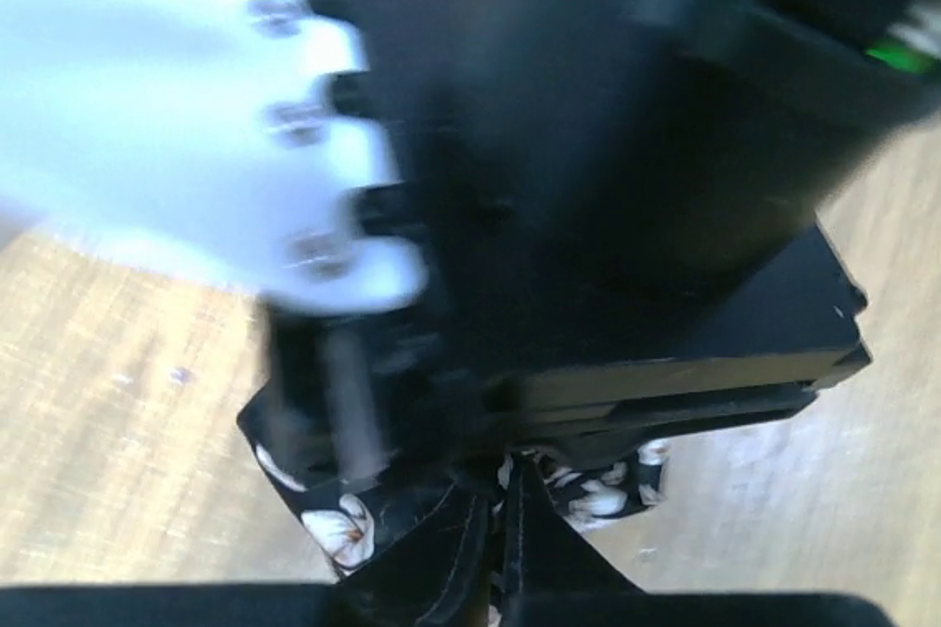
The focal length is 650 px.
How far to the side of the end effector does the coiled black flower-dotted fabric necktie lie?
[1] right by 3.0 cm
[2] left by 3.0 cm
2
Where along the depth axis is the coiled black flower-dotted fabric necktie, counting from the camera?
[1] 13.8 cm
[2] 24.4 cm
1
